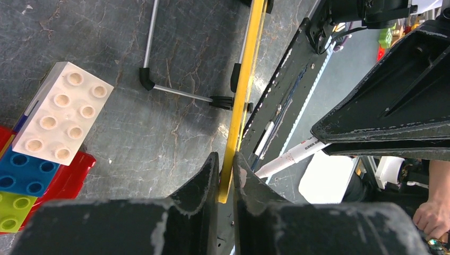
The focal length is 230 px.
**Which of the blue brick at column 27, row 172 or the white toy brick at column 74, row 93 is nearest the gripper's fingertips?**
Of the two candidates, the blue brick at column 27, row 172 and the white toy brick at column 74, row 93, the one nearest the TCP is the white toy brick.

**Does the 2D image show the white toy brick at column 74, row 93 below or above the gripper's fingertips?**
The white toy brick at column 74, row 93 appears above the gripper's fingertips in the 2D image.

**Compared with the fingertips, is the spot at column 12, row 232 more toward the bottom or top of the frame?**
The spot at column 12, row 232 is nearer the bottom of the frame than the fingertips.

